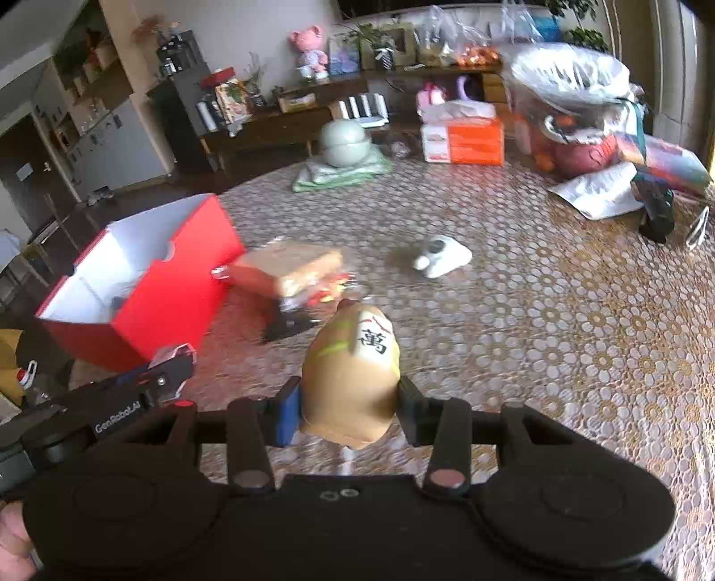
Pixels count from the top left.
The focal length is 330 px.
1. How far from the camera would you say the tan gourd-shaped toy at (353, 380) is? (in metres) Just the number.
0.116
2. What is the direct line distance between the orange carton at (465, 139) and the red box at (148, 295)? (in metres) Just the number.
0.470
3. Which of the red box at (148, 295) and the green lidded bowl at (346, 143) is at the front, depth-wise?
red box
